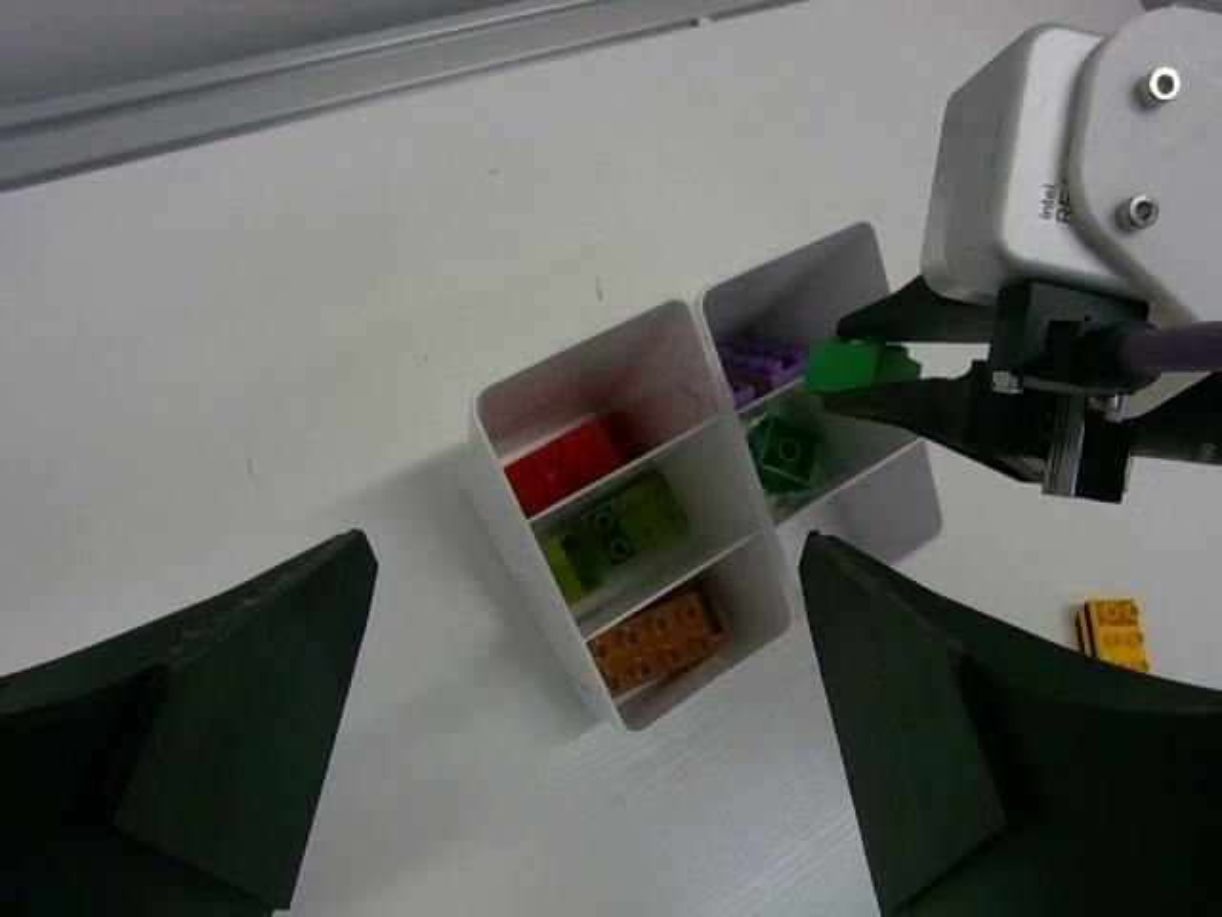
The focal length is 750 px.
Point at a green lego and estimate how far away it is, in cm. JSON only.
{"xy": [842, 363], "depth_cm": 28.1}
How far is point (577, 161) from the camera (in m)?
0.45
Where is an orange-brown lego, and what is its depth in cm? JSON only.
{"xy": [673, 635], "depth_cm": 36.5}
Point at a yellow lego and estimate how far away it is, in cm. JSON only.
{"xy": [1110, 635], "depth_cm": 43.5}
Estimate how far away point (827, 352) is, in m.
0.29
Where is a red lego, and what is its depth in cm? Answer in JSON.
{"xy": [600, 447], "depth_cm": 36.1}
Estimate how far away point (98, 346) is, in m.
0.36
